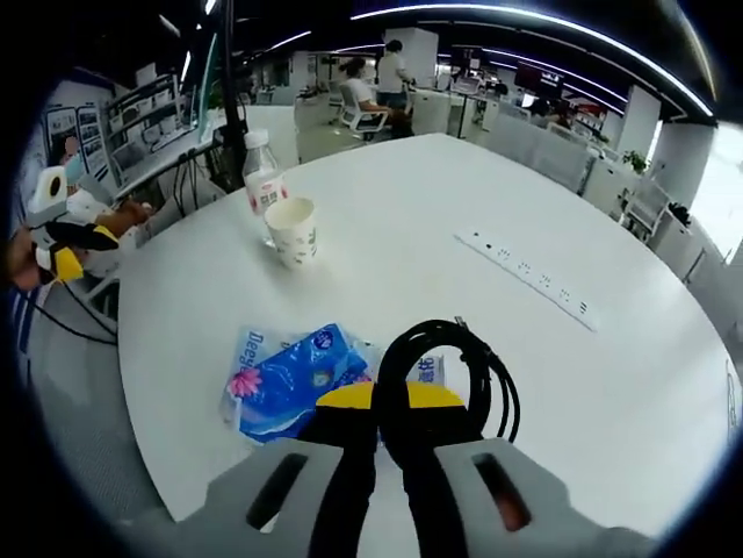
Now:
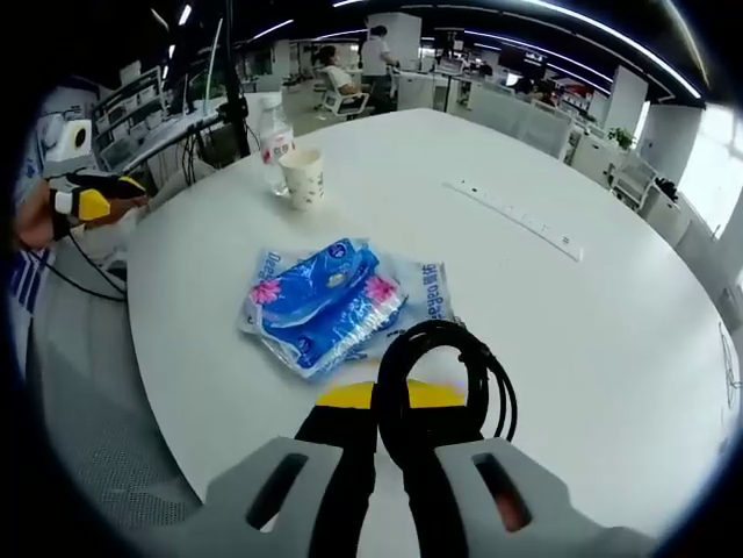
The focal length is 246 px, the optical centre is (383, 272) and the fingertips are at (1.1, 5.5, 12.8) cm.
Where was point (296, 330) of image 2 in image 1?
[277, 435]
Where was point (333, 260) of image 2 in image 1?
[319, 352]
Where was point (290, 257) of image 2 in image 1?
[274, 339]
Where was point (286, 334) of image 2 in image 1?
[266, 438]
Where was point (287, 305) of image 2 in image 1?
[268, 402]
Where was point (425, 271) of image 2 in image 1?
[422, 366]
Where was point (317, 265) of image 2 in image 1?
[301, 357]
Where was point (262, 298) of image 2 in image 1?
[242, 390]
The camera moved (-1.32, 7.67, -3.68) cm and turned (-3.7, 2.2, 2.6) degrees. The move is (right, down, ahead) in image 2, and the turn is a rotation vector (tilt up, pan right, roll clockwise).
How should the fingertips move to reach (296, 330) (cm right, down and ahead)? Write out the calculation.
In image 1: (277, 435)
Lens distortion: too large to triangulate
Depth by eye ~ 19.3 cm
Right of the camera ~ -7.3 cm
Down from the camera ~ 4.9 cm
From the fingertips = (right, down, depth) - fingertips = (-7.3, 4.9, 19.3) - (1.1, 5.5, 12.8) = (-8.4, -0.6, 6.5) cm
Between the fingers? no
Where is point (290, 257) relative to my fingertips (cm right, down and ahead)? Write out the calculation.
In image 1: (274, 339)
Lens distortion: too large to triangulate
Depth by eye ~ 26.9 cm
Right of the camera ~ -10.7 cm
Down from the camera ~ -1.7 cm
From the fingertips = (right, down, depth) - fingertips = (-10.7, -1.7, 26.9) - (1.1, 5.5, 12.8) = (-11.8, -7.2, 14.1) cm
Between the fingers? no
